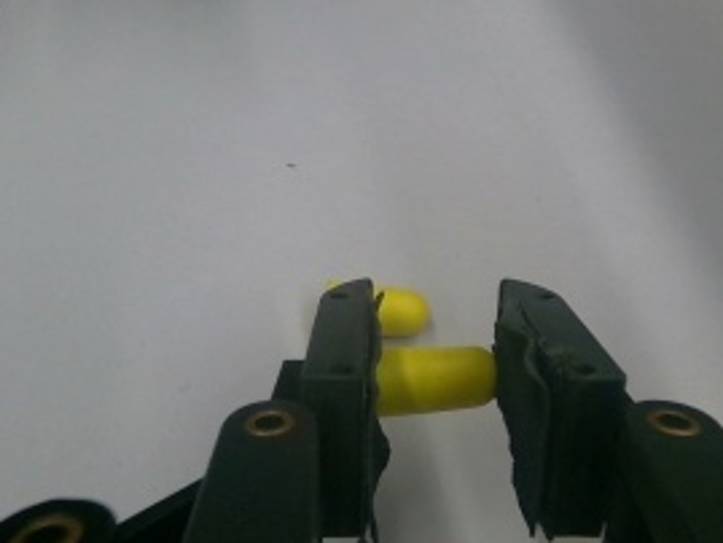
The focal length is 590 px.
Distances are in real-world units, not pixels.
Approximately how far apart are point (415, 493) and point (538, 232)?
0.259 feet

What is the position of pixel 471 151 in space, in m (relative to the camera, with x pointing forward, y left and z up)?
(0.175, -0.033, 0.036)

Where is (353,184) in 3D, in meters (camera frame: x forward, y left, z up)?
(0.165, 0.002, 0.024)

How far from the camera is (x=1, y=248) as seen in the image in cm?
14.8

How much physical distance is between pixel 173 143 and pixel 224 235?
36 mm

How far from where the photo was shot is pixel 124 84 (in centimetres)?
18.1

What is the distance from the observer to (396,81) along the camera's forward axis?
0.189m

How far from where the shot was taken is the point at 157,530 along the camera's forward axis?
0.205 feet

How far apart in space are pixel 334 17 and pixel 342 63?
2.4 cm

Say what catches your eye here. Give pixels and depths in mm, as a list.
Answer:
- white table (151, 170): 164 mm

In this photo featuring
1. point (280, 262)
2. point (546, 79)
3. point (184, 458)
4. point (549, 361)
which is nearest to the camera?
point (549, 361)

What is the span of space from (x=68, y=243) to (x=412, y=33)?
0.130 meters

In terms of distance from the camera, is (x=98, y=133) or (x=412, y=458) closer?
(x=412, y=458)

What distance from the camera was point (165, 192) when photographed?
16.0cm

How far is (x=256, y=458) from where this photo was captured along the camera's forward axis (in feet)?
0.205

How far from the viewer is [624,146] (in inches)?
7.09

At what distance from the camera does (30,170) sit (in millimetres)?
161

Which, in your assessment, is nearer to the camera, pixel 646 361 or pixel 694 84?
pixel 646 361
